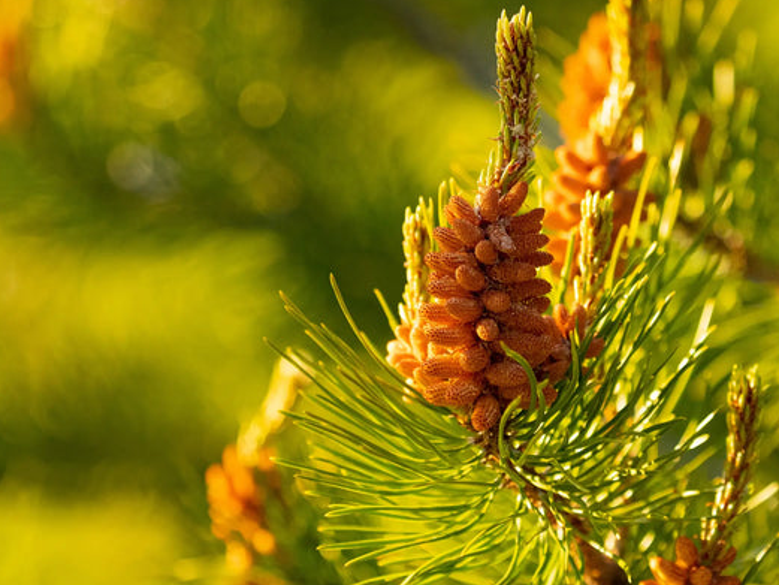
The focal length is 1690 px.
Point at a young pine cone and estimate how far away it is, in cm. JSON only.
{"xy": [486, 310], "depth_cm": 27.7}
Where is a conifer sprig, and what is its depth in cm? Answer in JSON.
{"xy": [625, 41], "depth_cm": 30.8}
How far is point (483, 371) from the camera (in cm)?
28.2
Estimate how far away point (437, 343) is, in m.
0.28
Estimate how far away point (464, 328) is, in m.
0.28
